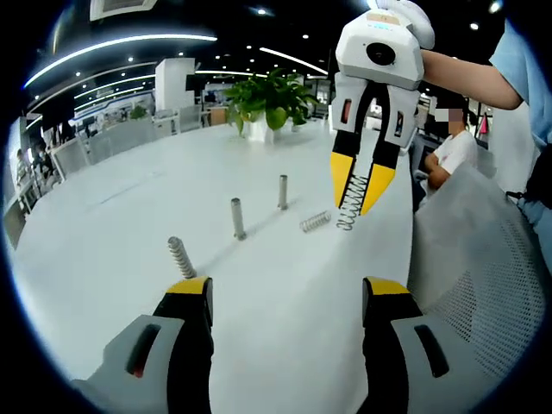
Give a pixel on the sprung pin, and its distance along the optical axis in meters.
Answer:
[180, 257], 0.155 meters

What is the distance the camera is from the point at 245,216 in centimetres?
28.6

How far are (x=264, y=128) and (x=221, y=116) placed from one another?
13.574 ft

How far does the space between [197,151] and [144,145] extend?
0.511m

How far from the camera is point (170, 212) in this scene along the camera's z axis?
11.05 inches

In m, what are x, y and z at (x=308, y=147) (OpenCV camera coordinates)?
(0.098, -0.211, 0.680)

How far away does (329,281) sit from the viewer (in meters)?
0.188

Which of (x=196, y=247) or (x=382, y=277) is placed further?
(x=196, y=247)

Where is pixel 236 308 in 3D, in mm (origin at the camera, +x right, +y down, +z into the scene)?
(-46, 106, 155)

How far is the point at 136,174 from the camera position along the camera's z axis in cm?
42.6

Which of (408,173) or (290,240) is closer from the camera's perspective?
(290,240)

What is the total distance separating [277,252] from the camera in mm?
226

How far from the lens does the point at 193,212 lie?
28.6 centimetres

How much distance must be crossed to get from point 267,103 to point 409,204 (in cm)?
53.6

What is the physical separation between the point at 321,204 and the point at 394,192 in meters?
0.214

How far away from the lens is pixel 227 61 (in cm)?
444.9

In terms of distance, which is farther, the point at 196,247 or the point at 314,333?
the point at 196,247

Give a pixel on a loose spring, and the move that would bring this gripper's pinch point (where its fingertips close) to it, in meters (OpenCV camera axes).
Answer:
(316,220), offset (0.046, -0.031, 0.154)

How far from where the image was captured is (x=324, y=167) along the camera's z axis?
0.493m
